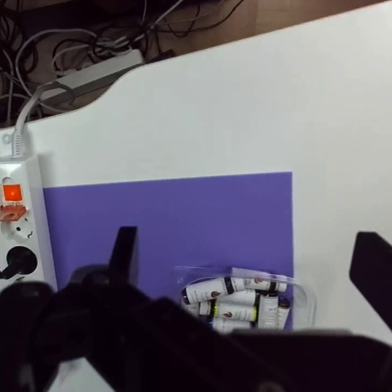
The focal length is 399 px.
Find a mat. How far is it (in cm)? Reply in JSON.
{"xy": [171, 218], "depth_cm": 51.8}
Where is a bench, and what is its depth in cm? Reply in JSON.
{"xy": [367, 136], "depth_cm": 48.1}
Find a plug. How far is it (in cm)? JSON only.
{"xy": [22, 260], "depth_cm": 48.5}
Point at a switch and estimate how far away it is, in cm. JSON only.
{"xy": [13, 192], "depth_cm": 47.3}
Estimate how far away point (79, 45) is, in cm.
110.8
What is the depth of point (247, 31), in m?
1.12
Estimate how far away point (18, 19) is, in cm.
110.5
